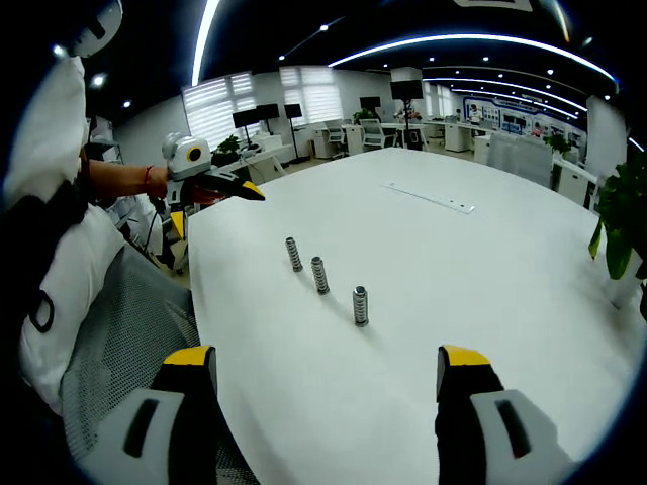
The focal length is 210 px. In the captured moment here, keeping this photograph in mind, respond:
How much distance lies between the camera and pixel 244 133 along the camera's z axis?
390.4cm

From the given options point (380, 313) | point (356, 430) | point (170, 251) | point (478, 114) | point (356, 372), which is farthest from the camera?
point (478, 114)

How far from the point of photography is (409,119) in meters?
3.665

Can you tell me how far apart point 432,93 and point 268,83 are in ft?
17.118

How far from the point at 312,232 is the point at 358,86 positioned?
20.666ft

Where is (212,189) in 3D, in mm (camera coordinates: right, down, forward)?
(-208, -110, 333)

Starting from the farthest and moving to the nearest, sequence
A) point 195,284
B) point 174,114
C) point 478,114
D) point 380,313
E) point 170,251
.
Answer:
point 478,114 > point 174,114 > point 170,251 > point 195,284 > point 380,313

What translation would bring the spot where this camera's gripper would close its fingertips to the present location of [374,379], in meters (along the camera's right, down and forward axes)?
(0.043, 0.070, 0.059)

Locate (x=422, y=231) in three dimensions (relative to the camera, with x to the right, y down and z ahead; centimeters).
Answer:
(18.3, -3.5, 38.5)

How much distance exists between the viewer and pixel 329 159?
455.0 centimetres

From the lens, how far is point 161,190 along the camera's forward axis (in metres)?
0.291

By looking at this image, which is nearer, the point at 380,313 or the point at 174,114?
the point at 380,313

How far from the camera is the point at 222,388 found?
18.8 centimetres

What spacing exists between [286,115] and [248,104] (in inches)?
37.06

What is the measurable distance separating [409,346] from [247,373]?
0.620 feet

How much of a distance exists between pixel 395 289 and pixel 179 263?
6.883 feet

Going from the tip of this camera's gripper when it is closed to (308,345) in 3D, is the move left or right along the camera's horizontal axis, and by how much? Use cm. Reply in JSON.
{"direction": "left", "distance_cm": 2.6}

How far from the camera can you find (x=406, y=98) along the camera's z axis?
2712 mm

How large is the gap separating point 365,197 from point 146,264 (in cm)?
53.6

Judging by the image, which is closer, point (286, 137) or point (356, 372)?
point (356, 372)

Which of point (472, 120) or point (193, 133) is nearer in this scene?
point (193, 133)

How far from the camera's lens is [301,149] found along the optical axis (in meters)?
4.768

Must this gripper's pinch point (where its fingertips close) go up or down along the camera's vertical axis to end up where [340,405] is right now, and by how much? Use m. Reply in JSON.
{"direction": "down", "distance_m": 0.089}

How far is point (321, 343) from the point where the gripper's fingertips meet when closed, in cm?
11.7

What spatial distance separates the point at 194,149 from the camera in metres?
0.266

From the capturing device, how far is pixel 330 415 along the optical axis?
0.158 meters

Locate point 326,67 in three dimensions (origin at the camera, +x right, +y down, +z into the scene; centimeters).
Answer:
(-5.1, -478.1, 403.0)
